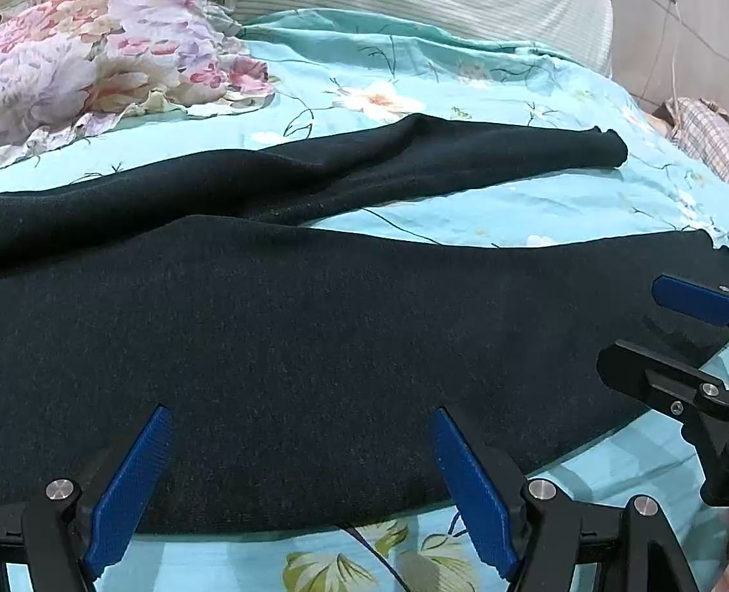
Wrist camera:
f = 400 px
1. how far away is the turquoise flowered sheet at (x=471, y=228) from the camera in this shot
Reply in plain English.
The z-distance from the camera to the turquoise flowered sheet at (x=471, y=228) is 23.7 centimetres.
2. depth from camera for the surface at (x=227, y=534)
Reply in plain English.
By my estimate, the surface at (x=227, y=534) is 10.8 centimetres from the camera.
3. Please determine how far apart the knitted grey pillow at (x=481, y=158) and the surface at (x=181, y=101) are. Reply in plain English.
I don't see a knitted grey pillow.
